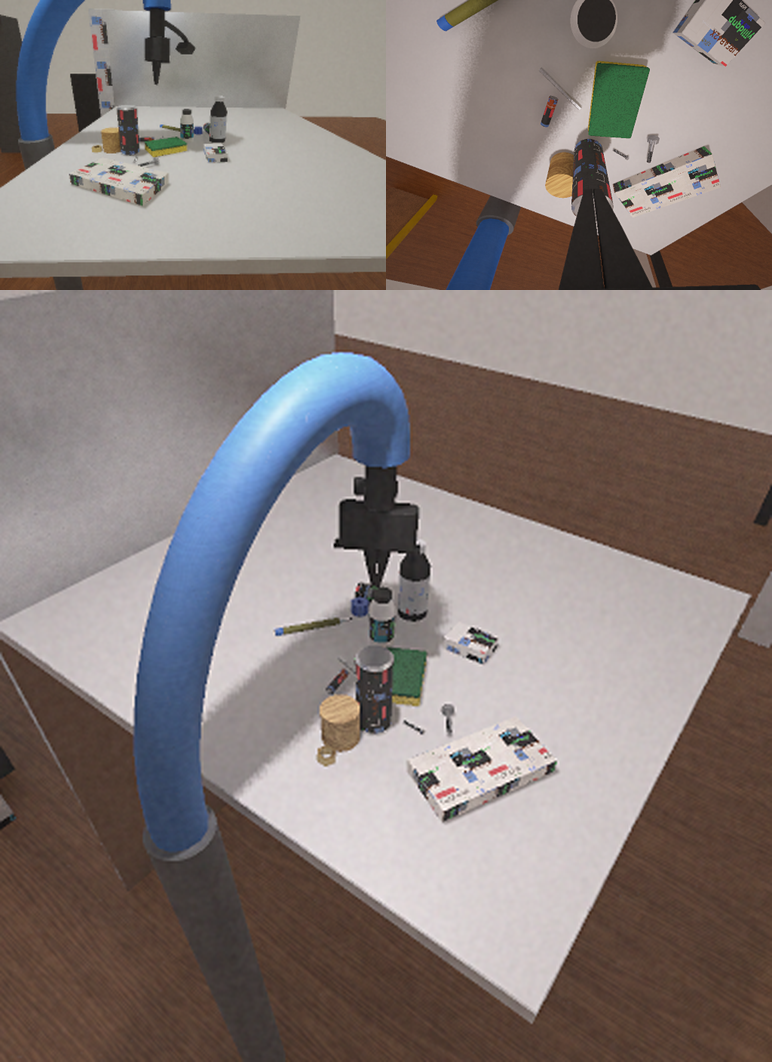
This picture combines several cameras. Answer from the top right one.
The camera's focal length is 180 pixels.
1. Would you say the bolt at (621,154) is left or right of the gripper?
Right
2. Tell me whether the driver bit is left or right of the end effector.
Left
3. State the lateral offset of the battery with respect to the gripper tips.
Left 0.053 m
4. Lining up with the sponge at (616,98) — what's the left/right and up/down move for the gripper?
Right 0.047 m, then up 0.022 m
